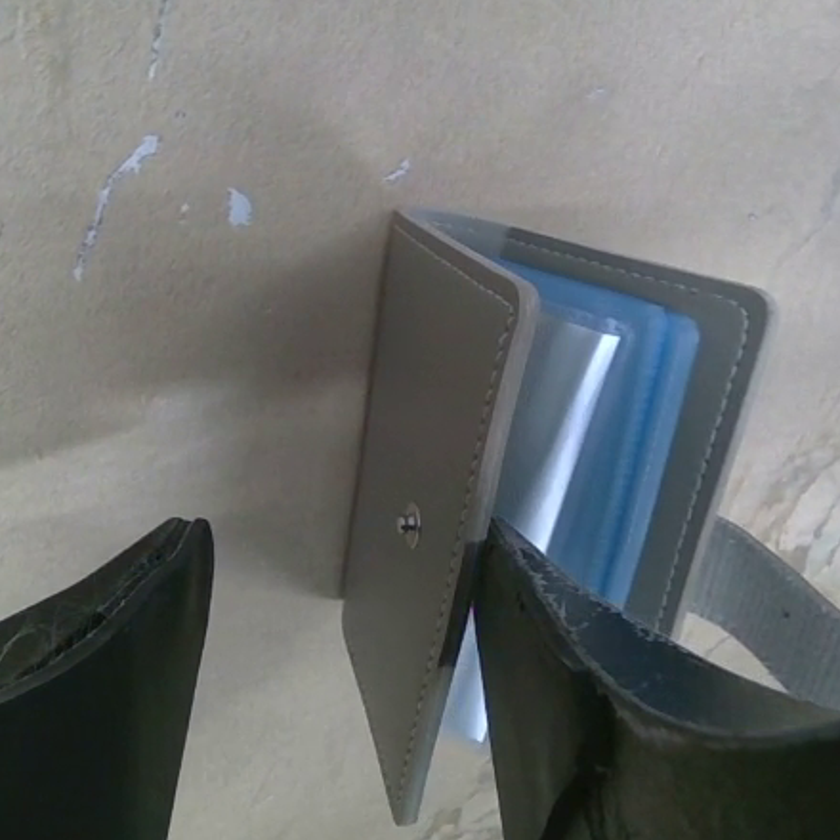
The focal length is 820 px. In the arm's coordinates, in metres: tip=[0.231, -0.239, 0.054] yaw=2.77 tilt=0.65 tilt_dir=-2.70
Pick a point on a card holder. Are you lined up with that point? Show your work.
Card holder: at (564, 361)
Where the gripper would land if it went straight down: (253, 442)
Error right in the picture ≈ 0.041 m
Error up in the picture ≈ 0.029 m
Picture right, in the arm's axes = (cos(yaw), sin(yaw)) = (cos(2.77), sin(2.77)) = (-0.932, 0.363)
Picture up, in the arm's axes = (-sin(yaw), cos(yaw)) = (-0.363, -0.932)
Move = error right * picture right + error up * picture up = 0.041 * (-0.932, 0.363) + 0.029 * (-0.363, -0.932) = (-0.049, -0.012) m
New position = tip + move = (0.231, -0.239) + (-0.049, -0.012) = (0.182, -0.251) m
Distance to move = sqrt((-0.049)^2 + (-0.012)^2) = 0.050 m
Lined up (within 0.02 m)? 0.050 >= 0.02, so no
